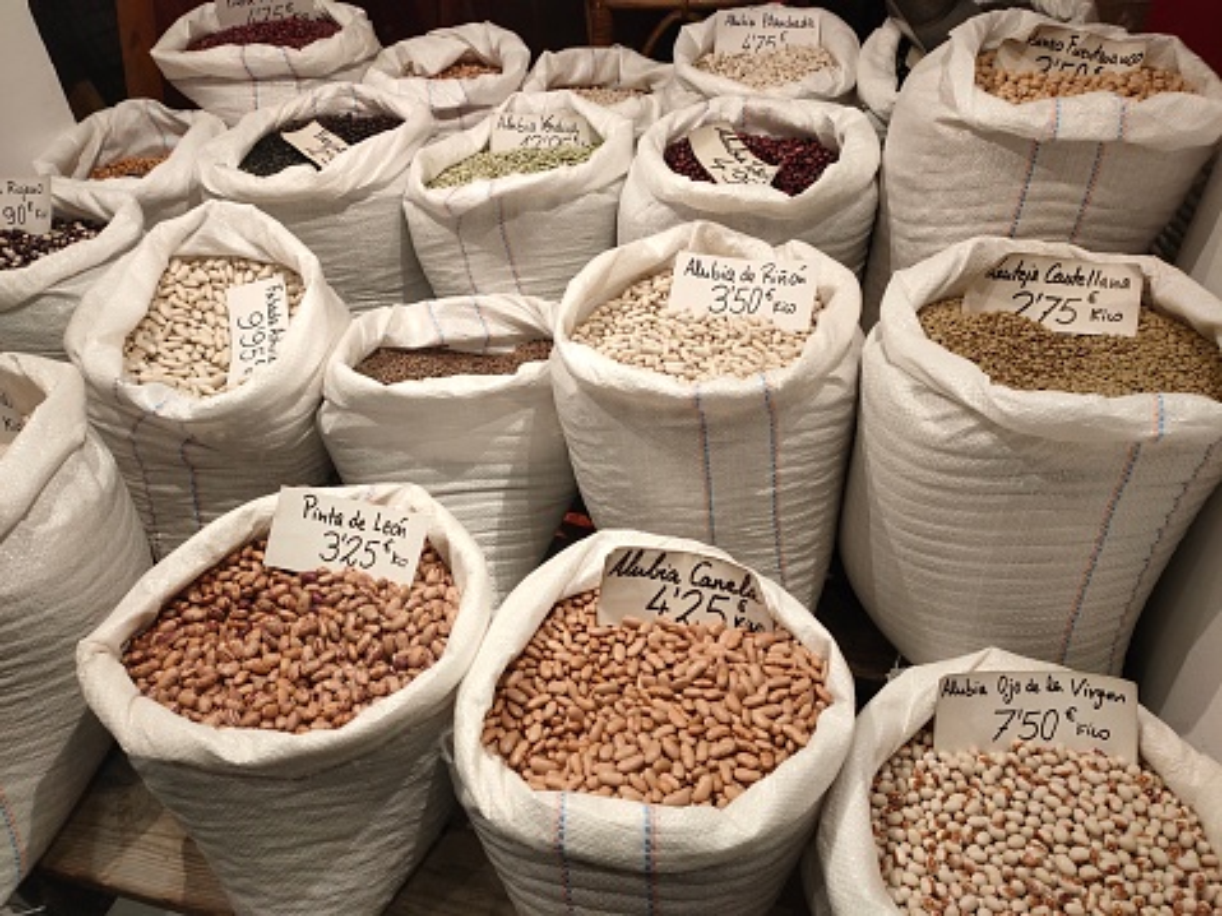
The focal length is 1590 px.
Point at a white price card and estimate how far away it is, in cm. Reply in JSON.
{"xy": [1037, 713], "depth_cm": 154.7}
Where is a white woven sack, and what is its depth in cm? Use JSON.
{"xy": [715, 427], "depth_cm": 160.4}
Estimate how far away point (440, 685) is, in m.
1.482
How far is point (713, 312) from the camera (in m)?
1.743
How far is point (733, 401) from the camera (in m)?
1.575
